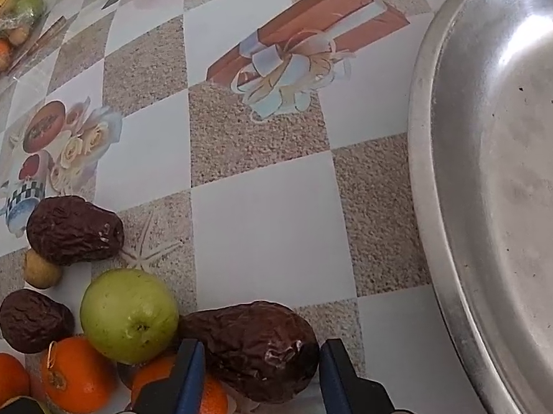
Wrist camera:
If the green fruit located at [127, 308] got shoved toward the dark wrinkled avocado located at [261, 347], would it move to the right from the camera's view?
yes

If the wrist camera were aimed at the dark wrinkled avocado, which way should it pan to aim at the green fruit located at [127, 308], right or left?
left

